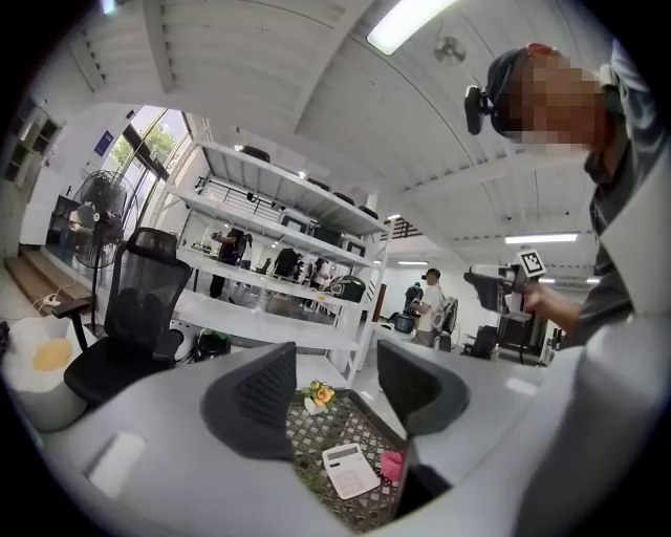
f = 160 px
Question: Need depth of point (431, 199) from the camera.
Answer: Approx. 224.6 centimetres.

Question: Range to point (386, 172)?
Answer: Approx. 205.2 centimetres.

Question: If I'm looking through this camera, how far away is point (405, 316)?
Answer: Approx. 192.0 centimetres.

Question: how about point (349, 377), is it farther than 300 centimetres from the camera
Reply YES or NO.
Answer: NO.

